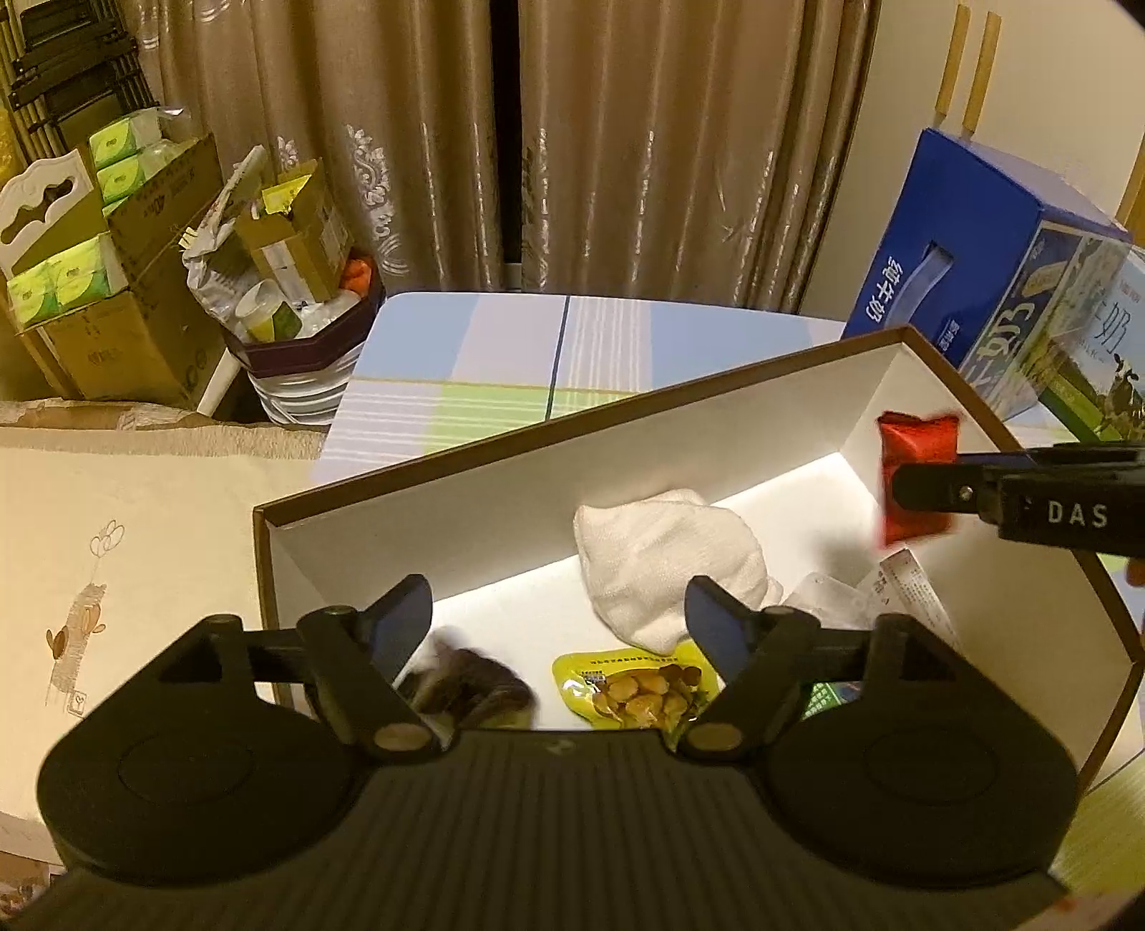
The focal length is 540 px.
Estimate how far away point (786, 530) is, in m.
0.303
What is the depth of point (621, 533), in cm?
23.8
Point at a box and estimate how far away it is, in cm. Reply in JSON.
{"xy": [992, 256], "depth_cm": 19.7}
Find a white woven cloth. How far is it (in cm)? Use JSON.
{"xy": [642, 551], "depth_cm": 23.5}
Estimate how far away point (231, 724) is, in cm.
5.4
